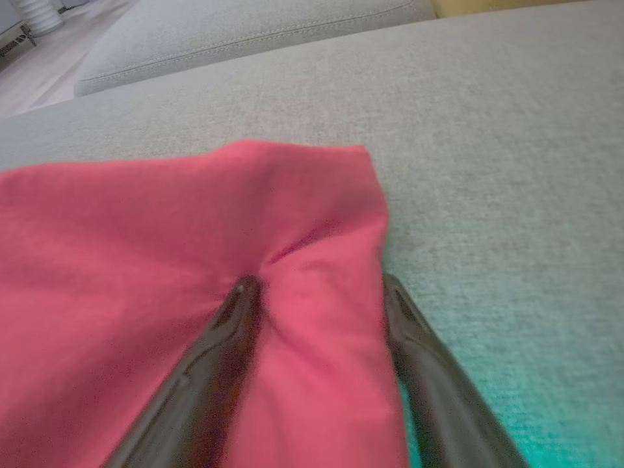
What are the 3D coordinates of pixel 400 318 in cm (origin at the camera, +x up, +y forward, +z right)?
(-2.2, 8.3, 2.3)

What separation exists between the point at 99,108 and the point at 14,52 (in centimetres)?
326.5

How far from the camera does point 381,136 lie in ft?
0.474

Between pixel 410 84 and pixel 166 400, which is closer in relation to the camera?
pixel 166 400

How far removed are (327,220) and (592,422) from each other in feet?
0.274

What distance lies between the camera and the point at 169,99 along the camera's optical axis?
8.94 inches

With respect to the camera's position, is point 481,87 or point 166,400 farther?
point 481,87

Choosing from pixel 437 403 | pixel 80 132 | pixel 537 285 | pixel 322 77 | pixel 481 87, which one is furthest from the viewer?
pixel 80 132

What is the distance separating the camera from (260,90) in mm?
203

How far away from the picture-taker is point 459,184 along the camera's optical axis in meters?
0.119

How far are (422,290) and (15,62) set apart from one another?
3.162 m

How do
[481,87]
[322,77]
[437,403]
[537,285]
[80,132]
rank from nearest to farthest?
1. [437,403]
2. [537,285]
3. [481,87]
4. [322,77]
5. [80,132]

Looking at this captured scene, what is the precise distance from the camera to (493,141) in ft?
0.430

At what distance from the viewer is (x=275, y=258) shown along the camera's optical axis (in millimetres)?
104

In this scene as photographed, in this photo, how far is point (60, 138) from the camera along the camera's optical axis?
0.224m

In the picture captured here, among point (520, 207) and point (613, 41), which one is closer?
point (520, 207)

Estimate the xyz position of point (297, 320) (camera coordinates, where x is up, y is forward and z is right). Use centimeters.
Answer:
(-2.3, 8.3, -0.4)

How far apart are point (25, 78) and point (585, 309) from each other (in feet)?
8.600

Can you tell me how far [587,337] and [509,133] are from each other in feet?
0.285

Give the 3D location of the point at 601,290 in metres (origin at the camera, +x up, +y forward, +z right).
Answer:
(-0.015, 0.085, 0.080)

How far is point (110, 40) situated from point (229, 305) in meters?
0.585

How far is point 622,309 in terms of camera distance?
81mm

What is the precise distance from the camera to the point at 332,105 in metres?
0.170
